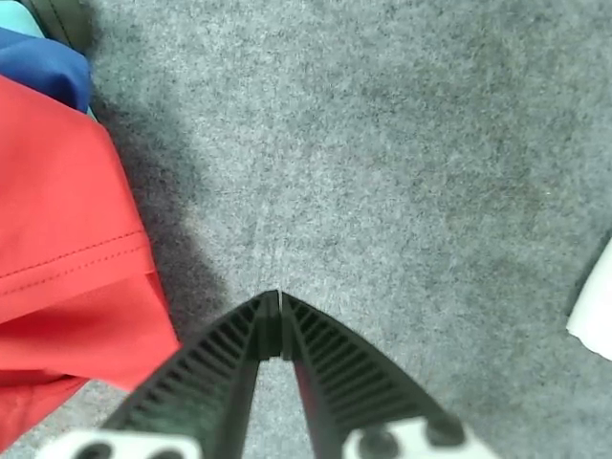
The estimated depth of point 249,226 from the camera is 22.8 cm.
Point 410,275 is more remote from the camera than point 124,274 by 6.2 cm.
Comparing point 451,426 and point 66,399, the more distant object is point 66,399.
